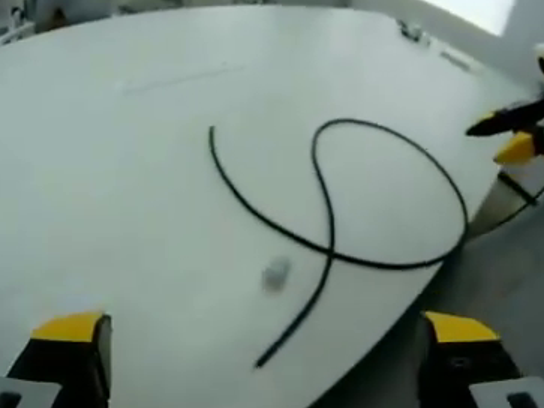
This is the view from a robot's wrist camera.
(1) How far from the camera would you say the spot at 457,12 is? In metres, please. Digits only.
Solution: 1.683
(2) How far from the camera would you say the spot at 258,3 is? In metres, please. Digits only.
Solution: 2.617
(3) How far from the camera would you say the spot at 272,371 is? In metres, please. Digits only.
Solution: 0.257
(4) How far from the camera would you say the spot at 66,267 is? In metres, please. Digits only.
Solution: 0.279
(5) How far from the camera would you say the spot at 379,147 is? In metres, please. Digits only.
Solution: 0.536
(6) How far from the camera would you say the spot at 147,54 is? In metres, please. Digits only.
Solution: 0.661
